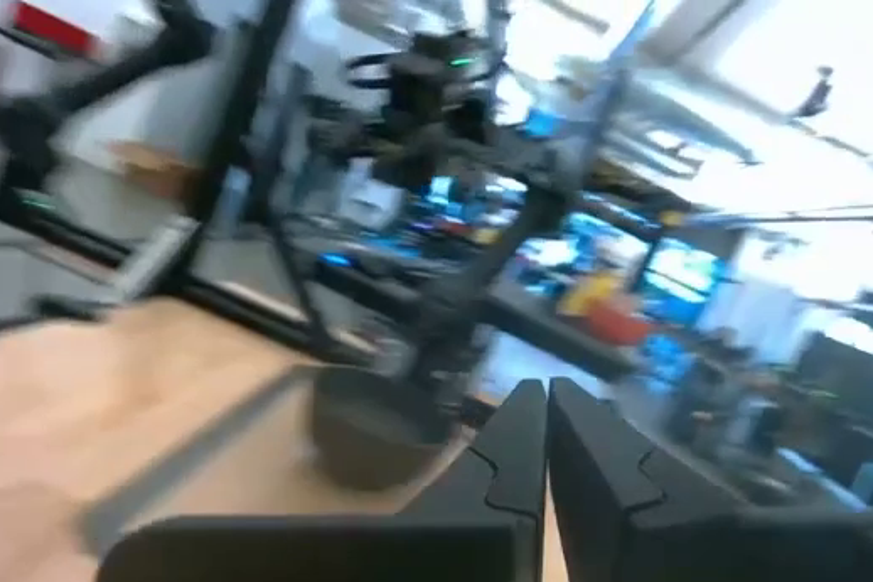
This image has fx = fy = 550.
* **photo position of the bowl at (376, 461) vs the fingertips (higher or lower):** lower
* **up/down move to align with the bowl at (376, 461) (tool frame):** 9 inches down
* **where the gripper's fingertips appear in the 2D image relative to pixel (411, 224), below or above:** below
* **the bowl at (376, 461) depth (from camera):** 18 inches
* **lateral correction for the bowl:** left
